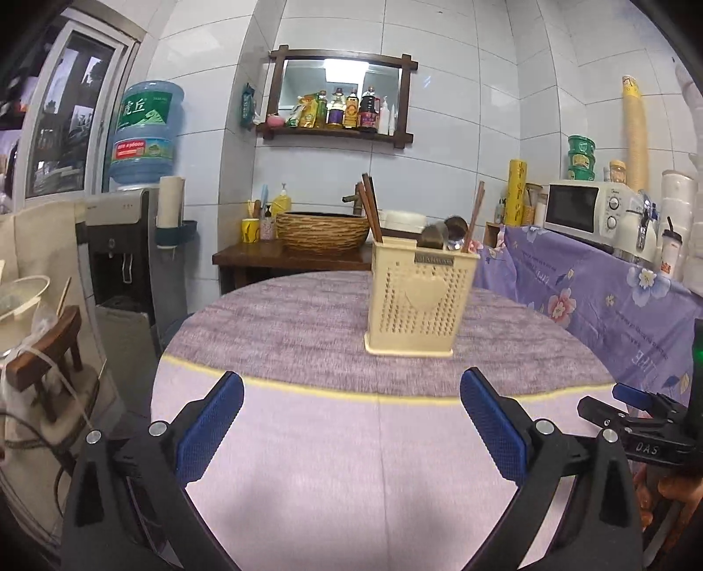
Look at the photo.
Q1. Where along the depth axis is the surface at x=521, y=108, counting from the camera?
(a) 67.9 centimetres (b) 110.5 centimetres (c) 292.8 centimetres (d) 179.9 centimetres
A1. (b)

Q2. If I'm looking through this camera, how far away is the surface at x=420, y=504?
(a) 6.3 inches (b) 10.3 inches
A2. (a)

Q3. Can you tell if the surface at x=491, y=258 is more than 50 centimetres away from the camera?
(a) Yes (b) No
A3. (a)

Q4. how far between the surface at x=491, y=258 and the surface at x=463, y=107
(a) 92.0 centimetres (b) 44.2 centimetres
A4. (a)

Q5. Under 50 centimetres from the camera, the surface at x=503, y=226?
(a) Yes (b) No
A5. (b)

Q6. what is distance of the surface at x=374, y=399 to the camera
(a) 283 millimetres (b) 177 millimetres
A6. (a)

